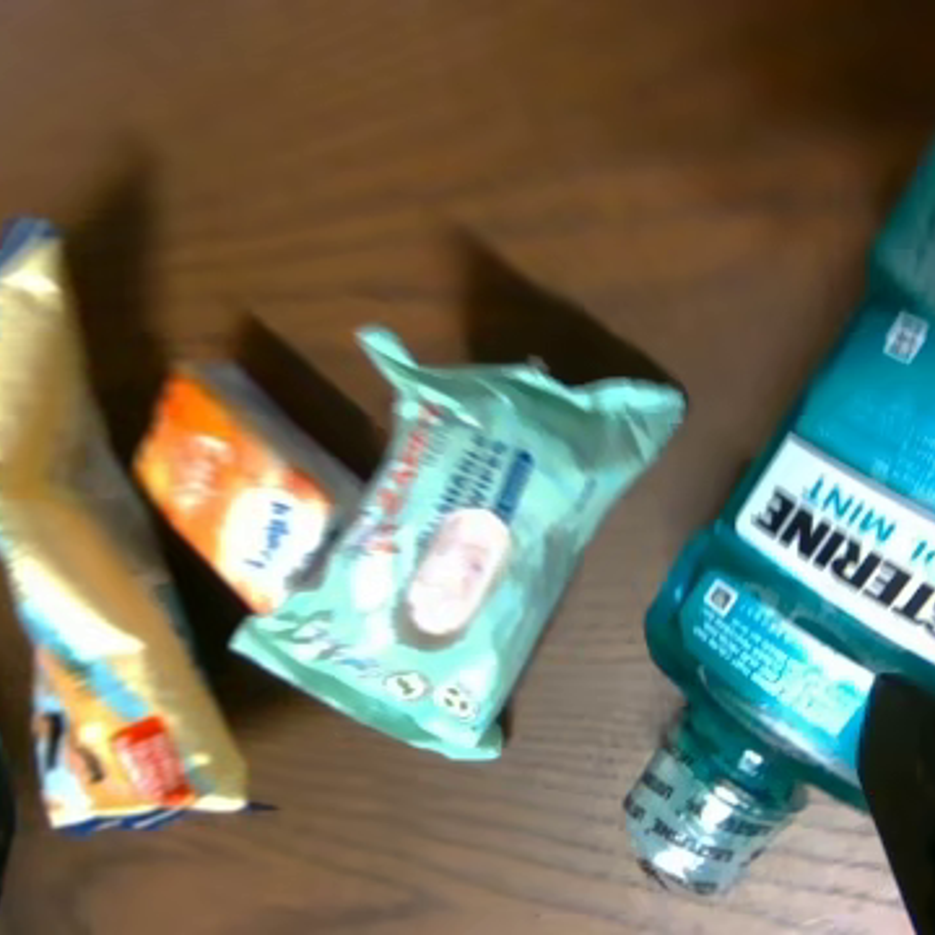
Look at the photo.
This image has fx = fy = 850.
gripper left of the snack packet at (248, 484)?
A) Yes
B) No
B) No
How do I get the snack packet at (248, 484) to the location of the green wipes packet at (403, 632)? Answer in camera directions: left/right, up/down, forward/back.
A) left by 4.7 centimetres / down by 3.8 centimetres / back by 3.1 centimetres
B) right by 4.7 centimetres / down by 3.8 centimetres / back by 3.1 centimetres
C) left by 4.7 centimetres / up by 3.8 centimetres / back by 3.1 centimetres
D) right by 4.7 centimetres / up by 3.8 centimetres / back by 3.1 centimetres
B) right by 4.7 centimetres / down by 3.8 centimetres / back by 3.1 centimetres
